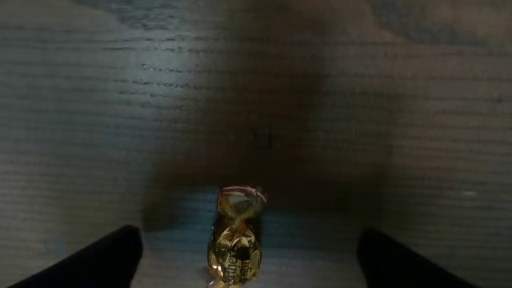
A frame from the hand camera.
How far laterally do the gripper fingers have to travel to be aligned with the gold-wrapped candy at pixel column 238, row 237? Best guess: 0.6 cm left.
How far does the gold-wrapped candy at pixel column 238, row 237 lie from the point of view of this shot? I'd say 9.3 cm.
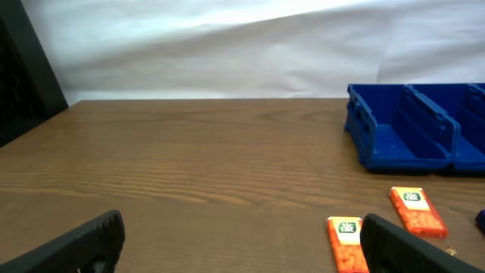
How far laterally do the gripper fingers have to travel to be aligned with the blue tray at pixel column 413, row 136? Best guess: 26.3 cm right.
How far does the blue tray at pixel column 413, row 136 lie from the point of view of this shot? I'd say 39.0 cm.
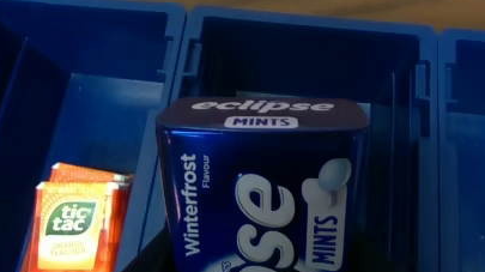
How far laterally do the gripper fingers have to travel to be aligned with the dark blue mint box at pixel column 261, row 205? Best guess: 0.3 cm left.
How far does the dark blue mint box at pixel column 261, row 205 lie from the point of view of this shot? I'd say 6.7 cm.
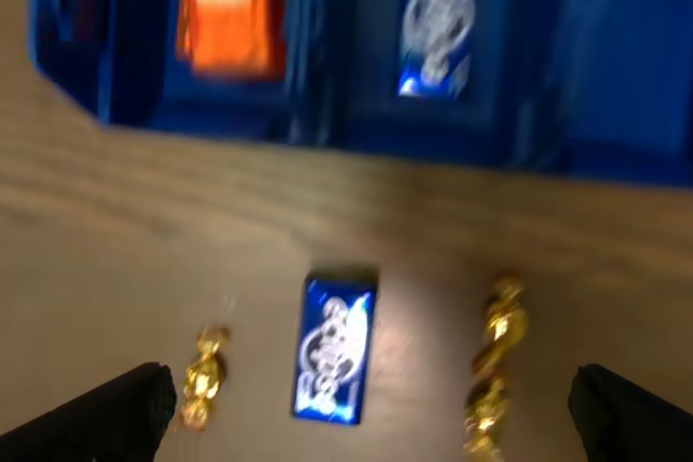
How far laterally do the gripper fingers have to travel to be aligned with the loose blue candy at pixel column 333, row 347? Best guess: 2.6 cm left.
How far does the loose blue candy at pixel column 333, row 347 lie from the point of view of this shot? I'd say 22.0 cm.
